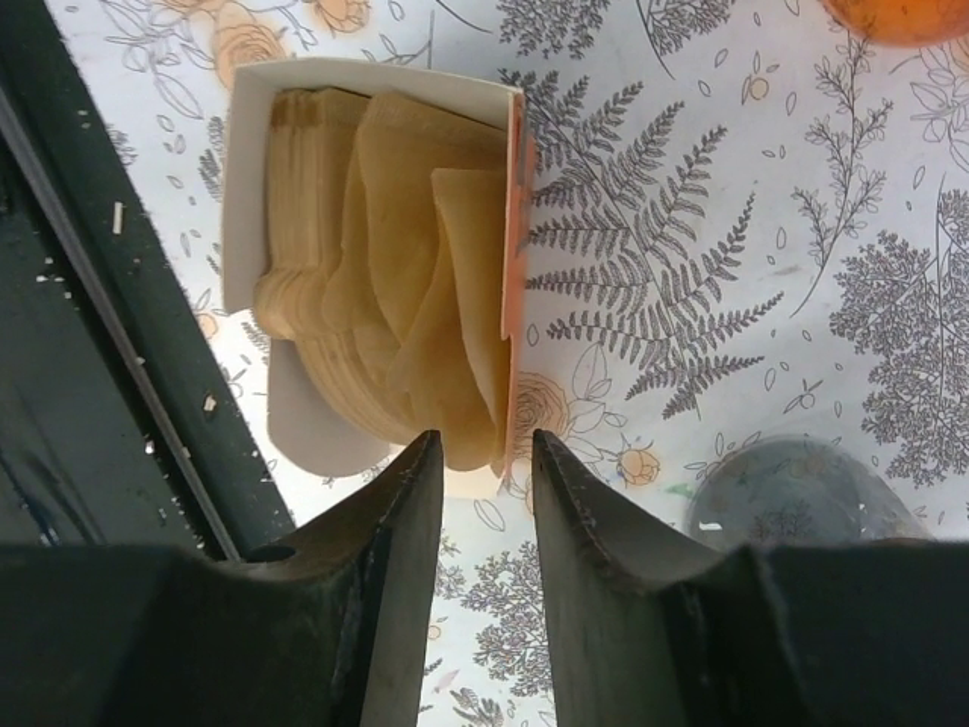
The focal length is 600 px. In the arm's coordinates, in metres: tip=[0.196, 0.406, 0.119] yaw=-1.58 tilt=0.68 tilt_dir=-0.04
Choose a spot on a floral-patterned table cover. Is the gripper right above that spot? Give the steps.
Floral-patterned table cover: at (748, 253)
Going straight down, the gripper lands at: (482, 431)
Offset right in the picture ≈ 0.112 m
Offset up in the picture ≈ 0.048 m
Picture right, in the arm's axes = (cos(yaw), sin(yaw)) = (cos(-1.58), sin(-1.58)) = (-0.009, -1.000)
Picture up, in the arm's axes = (-sin(yaw), cos(yaw)) = (1.000, -0.009)
Move = offset right * picture right + offset up * picture up = 0.112 * (-0.009, -1.000) + 0.048 * (1.000, -0.009) = (0.047, -0.112) m
Goal = tip + move = (0.196, 0.406) + (0.047, -0.112) = (0.243, 0.294) m
Distance to move = sqrt(0.047^2 + (-0.112)^2) = 0.121 m
Lined up (within 0.02 m)? 0.121 >= 0.02, so no
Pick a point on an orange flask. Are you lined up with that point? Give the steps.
Orange flask: at (936, 29)
Going straight down, the gripper lands at: (482, 431)
Offset right in the picture ≈ 0.176 m
Offset up in the picture ≈ 0.132 m
Picture right, in the arm's axes = (cos(yaw), sin(yaw)) = (cos(-1.58), sin(-1.58)) = (-0.009, -1.000)
Picture up, in the arm's axes = (-sin(yaw), cos(yaw)) = (1.000, -0.009)
Move = offset right * picture right + offset up * picture up = 0.176 * (-0.009, -1.000) + 0.132 * (1.000, -0.009) = (0.130, -0.177) m
Goal = tip + move = (0.196, 0.406) + (0.130, -0.177) = (0.326, 0.229) m
Distance to move = sqrt(0.130^2 + (-0.177)^2) = 0.220 m
Lined up (within 0.02 m)? 0.220 >= 0.02, so no
